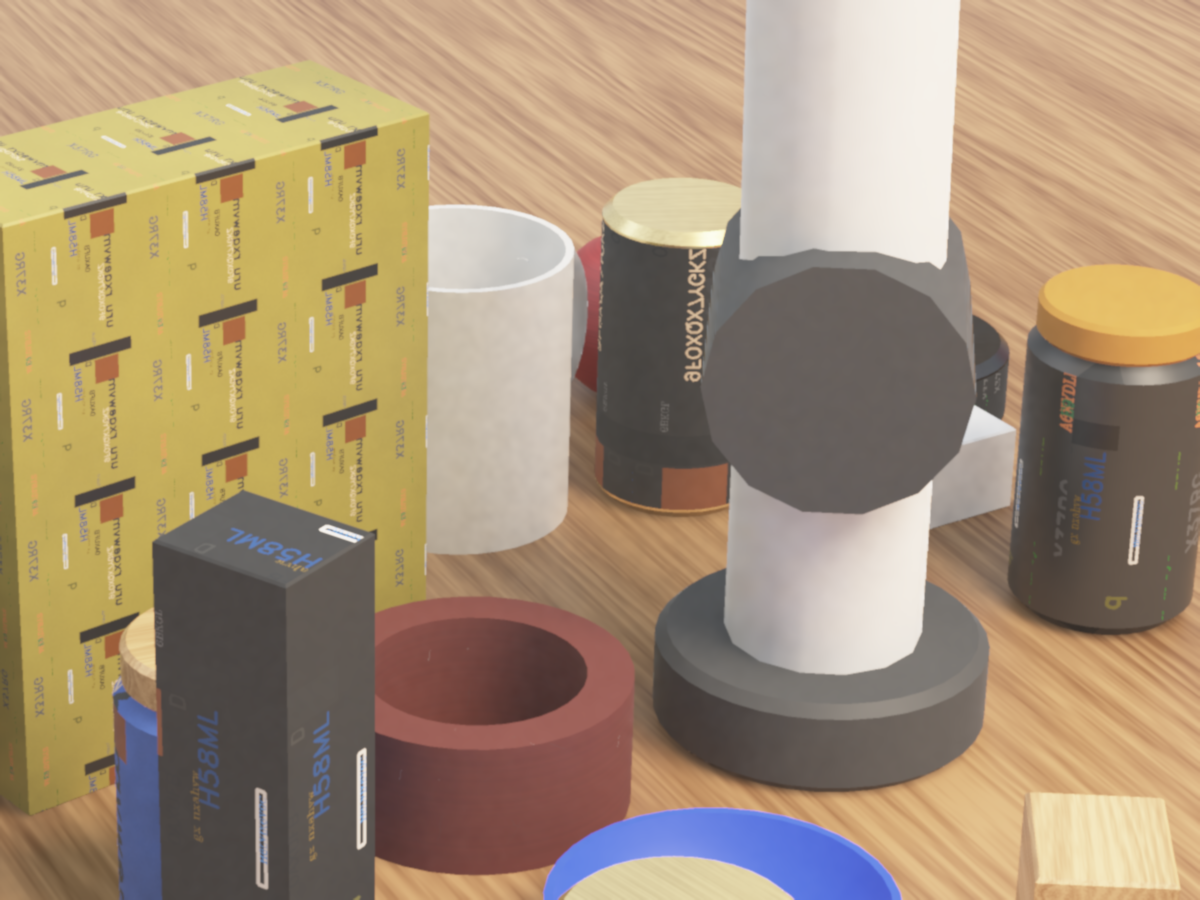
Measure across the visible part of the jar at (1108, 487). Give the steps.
True size ≈ 13.8 cm
Endpoints: (1096, 633), (1127, 265)
Apparent size = √((1127 - 1096)² + (633 - 265)²) = 369 px
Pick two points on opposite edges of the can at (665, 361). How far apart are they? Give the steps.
True size ≈ 13.4 cm
Endpoints: (660, 515), (672, 178)
Apparent size = √((672 - 660)² + (515 - 178)²) = 337 px
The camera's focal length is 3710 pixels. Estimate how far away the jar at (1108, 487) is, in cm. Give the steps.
Depth = focal length · true size / apparent size = 3710 · 13.8 / 369 = 138.7 cm
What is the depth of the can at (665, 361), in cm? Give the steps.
Depth = focal length · true size / apparent size = 3710 · 13.4 / 337 = 147.5 cm
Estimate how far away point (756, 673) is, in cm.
129.1
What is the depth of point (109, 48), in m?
1.966
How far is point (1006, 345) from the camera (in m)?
1.562
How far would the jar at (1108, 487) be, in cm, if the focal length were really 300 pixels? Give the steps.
Depth = focal length · true size / apparent size = 300 · 13.8 / 369 = 11.2 cm
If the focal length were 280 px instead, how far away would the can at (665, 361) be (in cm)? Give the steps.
Depth = focal length · true size / apparent size = 280 · 13.4 / 337 = 11.1 cm
